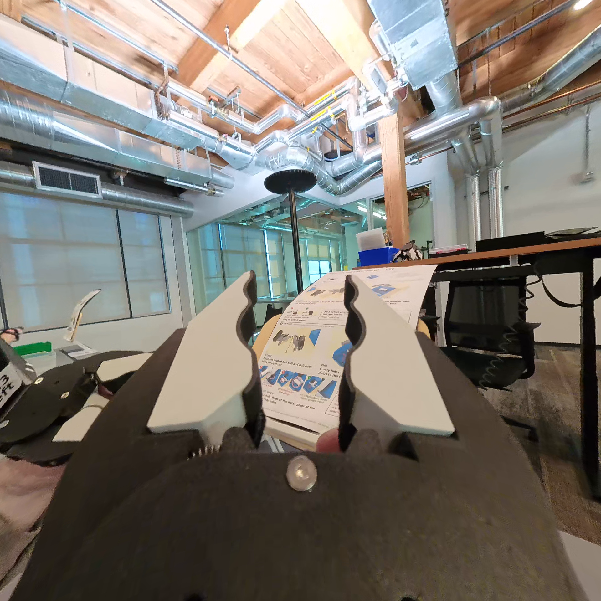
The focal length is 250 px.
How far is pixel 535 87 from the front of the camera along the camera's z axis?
234.9 cm

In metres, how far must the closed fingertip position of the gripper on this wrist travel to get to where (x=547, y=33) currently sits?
4.463

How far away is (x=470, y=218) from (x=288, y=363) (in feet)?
13.769

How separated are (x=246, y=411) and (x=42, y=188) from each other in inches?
191.91

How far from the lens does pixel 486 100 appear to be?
220.1 centimetres

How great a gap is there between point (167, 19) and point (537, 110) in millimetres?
4028

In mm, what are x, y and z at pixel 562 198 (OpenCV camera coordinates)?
(3239, -1256, 3119)

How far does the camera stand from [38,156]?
3.418m

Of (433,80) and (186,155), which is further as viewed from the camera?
(186,155)

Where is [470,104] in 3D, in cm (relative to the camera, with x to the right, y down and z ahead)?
(152.1, -175.9, 225.8)

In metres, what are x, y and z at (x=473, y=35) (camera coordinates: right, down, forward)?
(1.432, -2.198, 2.092)

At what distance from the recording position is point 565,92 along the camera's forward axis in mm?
2664

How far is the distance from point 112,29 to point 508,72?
400.6 cm

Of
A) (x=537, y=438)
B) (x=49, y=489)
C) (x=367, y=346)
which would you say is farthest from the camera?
(x=537, y=438)

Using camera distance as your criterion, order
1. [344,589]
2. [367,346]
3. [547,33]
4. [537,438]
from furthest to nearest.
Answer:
[547,33] → [537,438] → [367,346] → [344,589]

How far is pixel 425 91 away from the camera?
9.528 feet

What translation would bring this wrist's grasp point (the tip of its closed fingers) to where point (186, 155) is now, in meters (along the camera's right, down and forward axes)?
(-1.537, -1.943, 3.242)

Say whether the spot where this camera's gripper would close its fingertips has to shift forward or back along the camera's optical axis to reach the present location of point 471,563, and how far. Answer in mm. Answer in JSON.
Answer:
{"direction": "back", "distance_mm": 113}

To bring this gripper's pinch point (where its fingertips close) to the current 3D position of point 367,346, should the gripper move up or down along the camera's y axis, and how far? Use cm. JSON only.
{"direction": "down", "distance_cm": 3.0}

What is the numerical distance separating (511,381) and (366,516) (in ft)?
5.594

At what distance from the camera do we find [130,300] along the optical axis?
4798mm

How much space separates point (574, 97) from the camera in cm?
279.0

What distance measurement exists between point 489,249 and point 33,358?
270.7 cm

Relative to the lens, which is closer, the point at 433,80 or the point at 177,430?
the point at 177,430

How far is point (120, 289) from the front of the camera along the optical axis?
4.689m

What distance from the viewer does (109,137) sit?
2732 mm

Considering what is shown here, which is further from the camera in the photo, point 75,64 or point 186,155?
point 186,155
